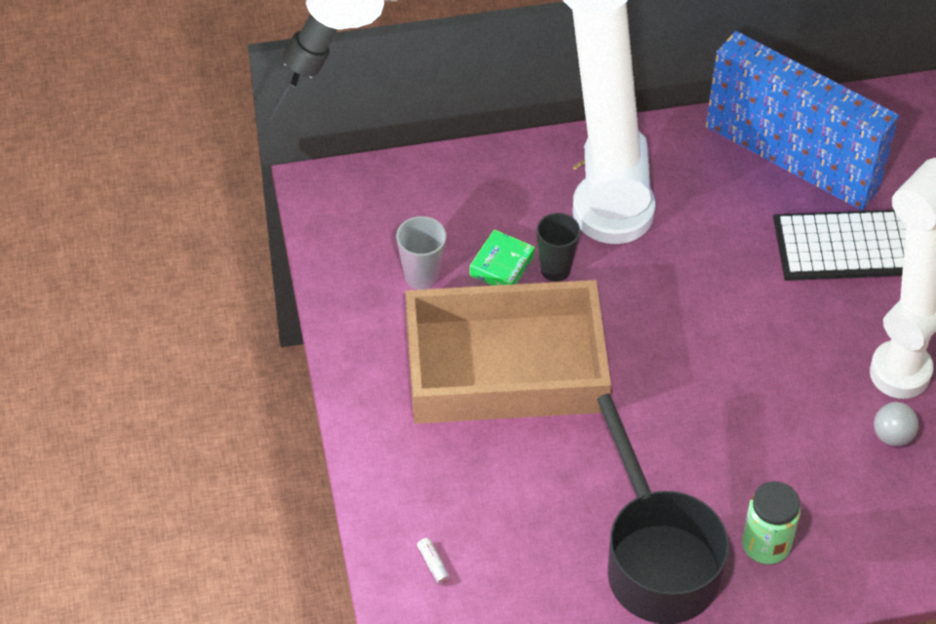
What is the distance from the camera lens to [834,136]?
11.303ft

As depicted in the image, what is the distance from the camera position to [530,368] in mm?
3332

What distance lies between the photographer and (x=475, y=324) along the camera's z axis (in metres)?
3.381

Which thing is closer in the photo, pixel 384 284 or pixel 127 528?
pixel 384 284

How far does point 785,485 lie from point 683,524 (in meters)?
0.172

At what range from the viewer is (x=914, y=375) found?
3.292 meters

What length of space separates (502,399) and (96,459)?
1.120 metres

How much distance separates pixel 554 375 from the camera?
3.324 metres

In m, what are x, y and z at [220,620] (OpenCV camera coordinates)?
(-0.447, 0.558, 3.847)

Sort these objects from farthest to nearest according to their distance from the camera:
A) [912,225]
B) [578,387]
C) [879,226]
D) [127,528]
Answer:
[127,528] → [879,226] → [578,387] → [912,225]

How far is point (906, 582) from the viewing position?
3118mm

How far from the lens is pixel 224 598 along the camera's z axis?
152.51 inches

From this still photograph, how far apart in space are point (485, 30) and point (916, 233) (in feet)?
2.935

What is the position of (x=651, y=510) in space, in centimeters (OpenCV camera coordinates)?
(27.0, 29.2, 312.8)

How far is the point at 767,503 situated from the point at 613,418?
26.1cm

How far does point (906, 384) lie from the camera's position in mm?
3282

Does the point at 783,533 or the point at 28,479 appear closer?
the point at 783,533
